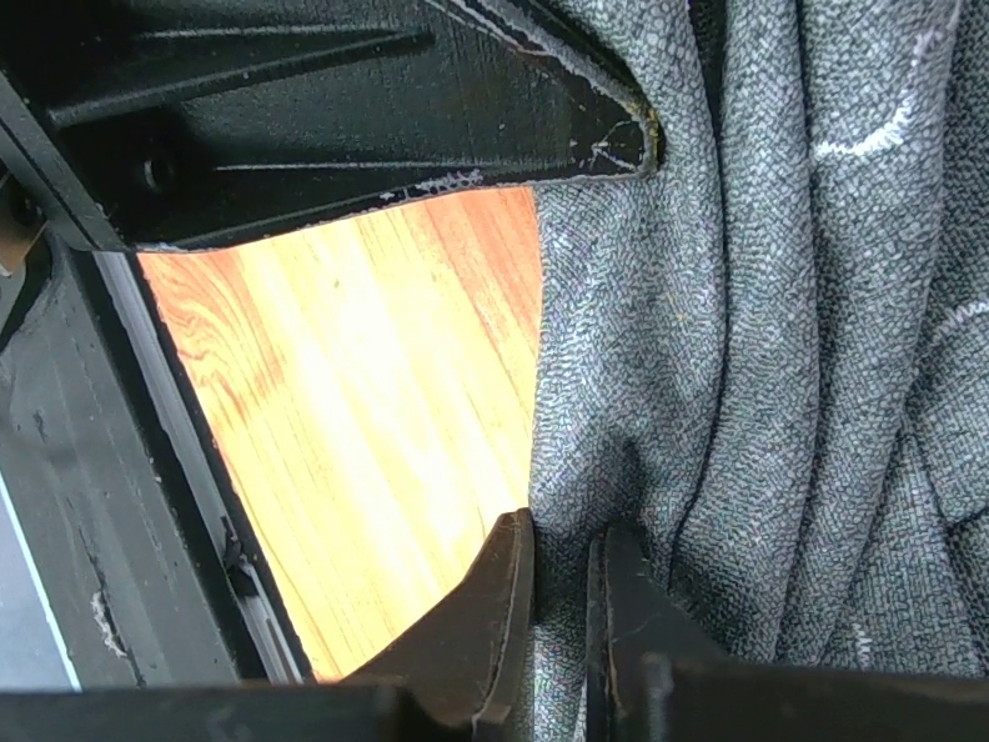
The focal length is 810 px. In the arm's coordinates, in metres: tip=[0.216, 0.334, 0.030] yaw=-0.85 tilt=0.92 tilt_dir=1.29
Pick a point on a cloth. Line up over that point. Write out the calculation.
Cloth: at (954, 379)
Going straight down, the gripper lands at: (606, 520)
Offset right in the picture: about 0.063 m
Offset up in the picture: about 0.030 m
Picture right, in the arm's axes = (cos(yaw), sin(yaw)) = (cos(-0.85), sin(-0.85)) = (0.660, -0.751)
Picture up, in the arm's axes = (-sin(yaw), cos(yaw)) = (0.751, 0.660)
Move = offset right * picture right + offset up * picture up = 0.063 * (0.660, -0.751) + 0.030 * (0.751, 0.660) = (0.064, -0.028) m
Target = tip + move = (0.216, 0.334) + (0.064, -0.028) = (0.280, 0.306) m
Distance to move = sqrt(0.064^2 + (-0.028)^2) = 0.070 m
Already lined up (within 0.02 m)? 0.070 >= 0.02, so no
